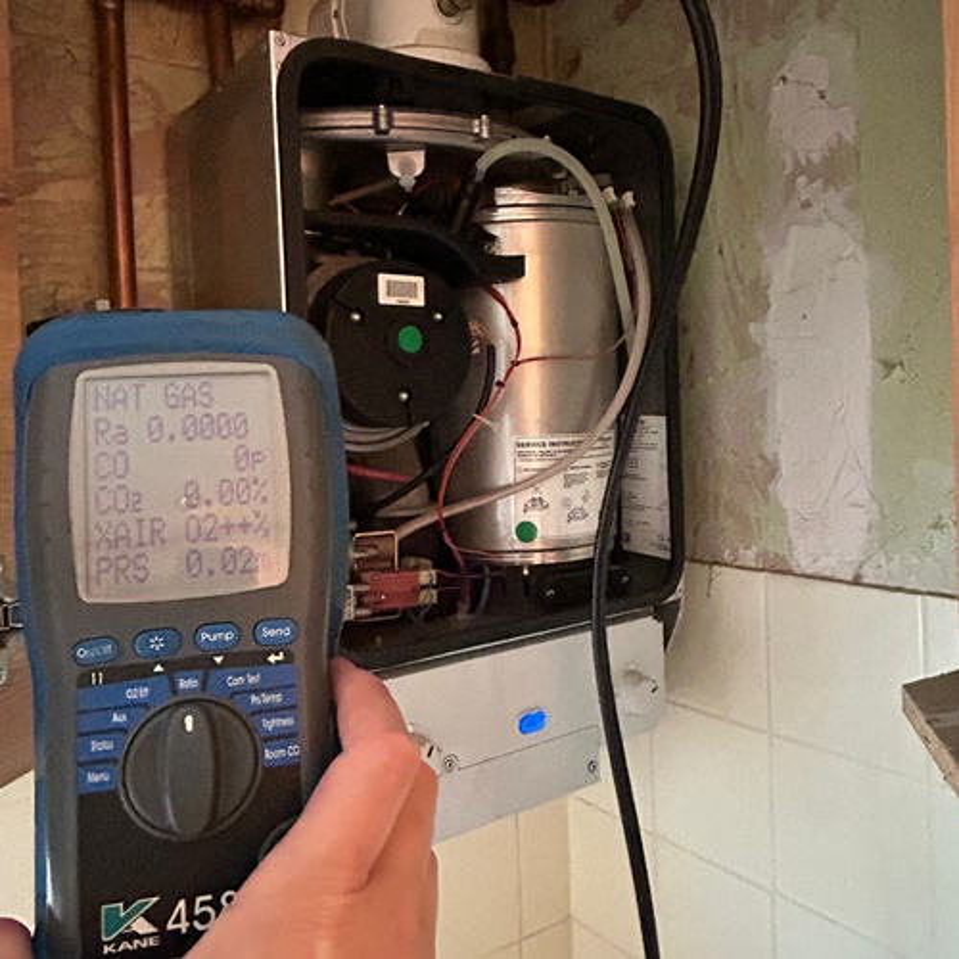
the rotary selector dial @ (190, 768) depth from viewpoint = 16.9in
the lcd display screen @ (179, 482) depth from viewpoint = 17.3in
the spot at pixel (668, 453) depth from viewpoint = 25.1in
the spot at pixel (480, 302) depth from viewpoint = 23.7in
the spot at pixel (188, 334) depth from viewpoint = 17.4in
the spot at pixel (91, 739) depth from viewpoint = 17.0in
